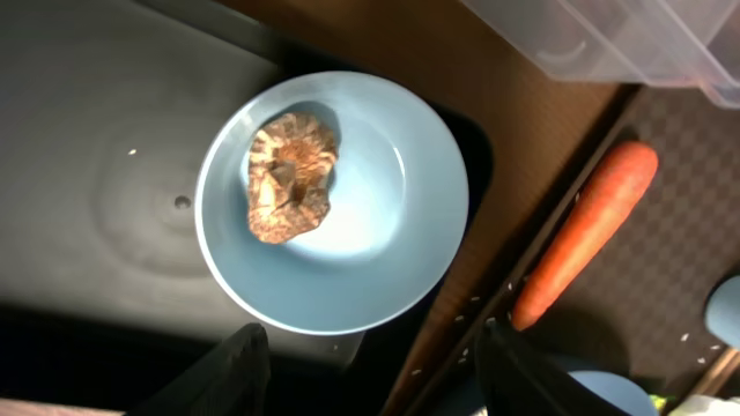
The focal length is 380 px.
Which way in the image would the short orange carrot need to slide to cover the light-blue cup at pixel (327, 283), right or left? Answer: left
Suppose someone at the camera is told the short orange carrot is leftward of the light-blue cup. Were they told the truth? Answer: no
